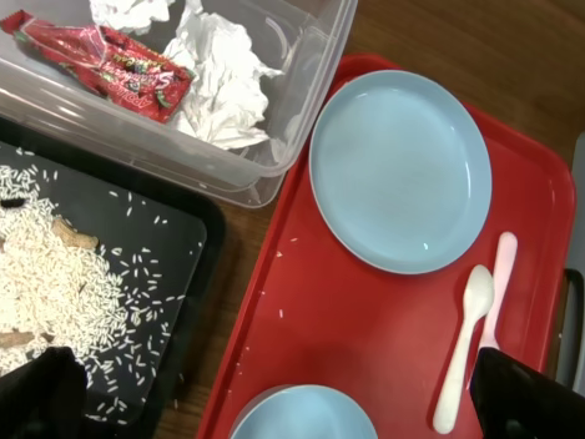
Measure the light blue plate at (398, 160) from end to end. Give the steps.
True span ~ 18.7 cm
Endpoints: (400, 71), (400, 272)
Span in pixels = 272 - 71 = 201 px
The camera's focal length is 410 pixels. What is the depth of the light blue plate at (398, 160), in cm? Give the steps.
Depth = focal length * true span / span in pixels = 410 * 18.7 / 201 = 38.1 cm
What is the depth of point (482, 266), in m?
0.388
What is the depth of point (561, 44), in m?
0.467
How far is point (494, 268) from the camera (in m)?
0.396
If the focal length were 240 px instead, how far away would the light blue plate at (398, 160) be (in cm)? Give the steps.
Depth = focal length * true span / span in pixels = 240 * 18.7 / 201 = 22.3 cm
